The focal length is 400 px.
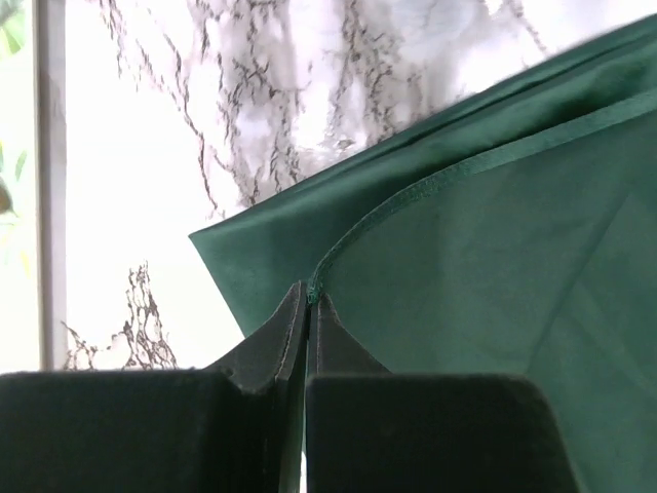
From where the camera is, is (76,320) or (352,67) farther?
(76,320)

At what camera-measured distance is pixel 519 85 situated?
186 millimetres

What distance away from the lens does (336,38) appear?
0.623ft

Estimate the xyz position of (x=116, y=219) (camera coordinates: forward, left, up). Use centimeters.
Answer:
(20.4, 10.9, 1.6)

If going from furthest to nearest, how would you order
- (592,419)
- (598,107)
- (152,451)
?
(592,419)
(598,107)
(152,451)

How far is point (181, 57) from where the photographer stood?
19.2 cm

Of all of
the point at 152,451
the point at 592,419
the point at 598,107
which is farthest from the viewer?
the point at 592,419

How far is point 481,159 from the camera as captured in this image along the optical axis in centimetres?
18.6

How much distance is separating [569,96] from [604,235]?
67mm

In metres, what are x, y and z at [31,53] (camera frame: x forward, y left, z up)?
(0.189, 0.142, 0.094)

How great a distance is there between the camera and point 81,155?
200mm

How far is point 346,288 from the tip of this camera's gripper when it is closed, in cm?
4.6

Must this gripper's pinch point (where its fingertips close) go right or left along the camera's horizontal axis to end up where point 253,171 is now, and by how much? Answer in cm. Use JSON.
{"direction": "left", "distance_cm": 3.2}

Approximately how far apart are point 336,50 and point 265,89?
0.127 ft

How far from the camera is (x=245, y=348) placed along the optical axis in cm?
9.1

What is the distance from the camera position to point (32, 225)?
0.200 meters

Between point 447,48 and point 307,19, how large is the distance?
0.068 m

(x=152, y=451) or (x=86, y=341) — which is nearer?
(x=152, y=451)

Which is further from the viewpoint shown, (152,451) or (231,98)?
(231,98)

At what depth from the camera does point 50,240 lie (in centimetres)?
20.5

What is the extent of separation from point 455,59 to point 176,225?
0.522ft

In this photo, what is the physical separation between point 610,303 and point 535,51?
0.422ft

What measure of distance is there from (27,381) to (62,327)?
216mm

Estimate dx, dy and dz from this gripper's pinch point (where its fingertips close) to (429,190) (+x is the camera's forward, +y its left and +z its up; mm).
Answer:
(40, -53, 47)

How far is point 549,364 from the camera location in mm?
204

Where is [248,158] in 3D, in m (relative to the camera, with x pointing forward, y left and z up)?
(0.198, 0.041, 0.046)

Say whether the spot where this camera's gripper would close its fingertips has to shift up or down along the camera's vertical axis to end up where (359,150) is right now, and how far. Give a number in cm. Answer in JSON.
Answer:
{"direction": "up", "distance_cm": 6.8}
